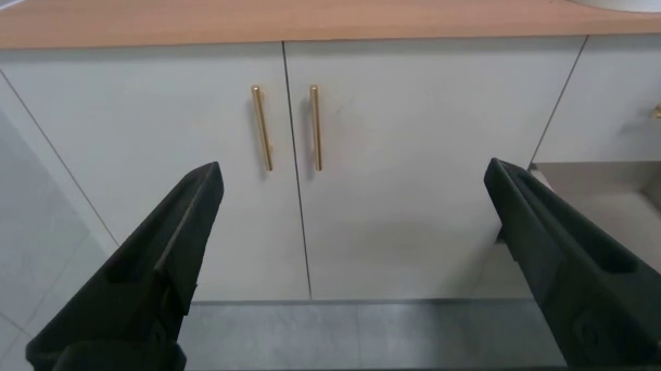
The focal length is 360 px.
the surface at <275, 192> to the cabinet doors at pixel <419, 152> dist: 10 inches
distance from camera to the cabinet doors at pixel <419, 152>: 22 inches
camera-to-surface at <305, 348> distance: 36 inches
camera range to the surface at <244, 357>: 35 inches
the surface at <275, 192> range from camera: 24 inches
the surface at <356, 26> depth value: 17 inches
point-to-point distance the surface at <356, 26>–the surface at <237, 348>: 32 inches
